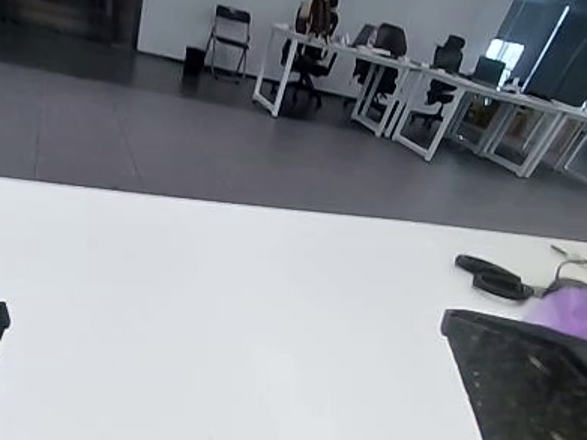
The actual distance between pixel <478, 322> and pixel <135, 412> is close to 6.9 inches.
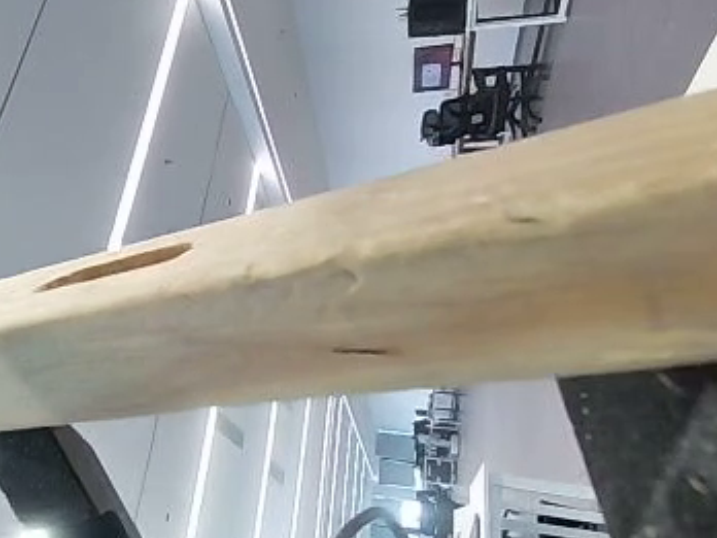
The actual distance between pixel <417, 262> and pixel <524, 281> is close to 0.4 inches.
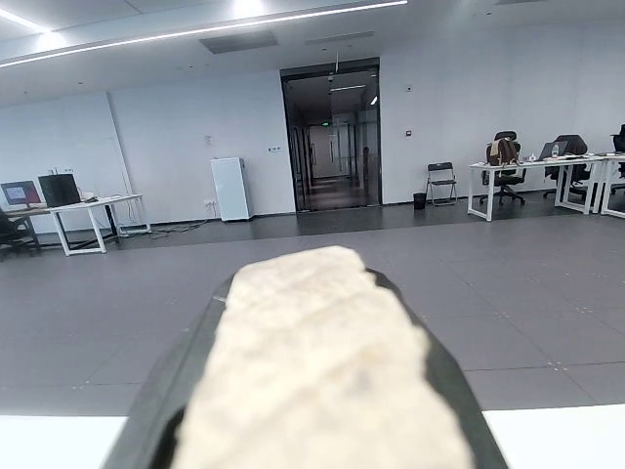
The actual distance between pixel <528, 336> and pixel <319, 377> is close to 74.6 inches.
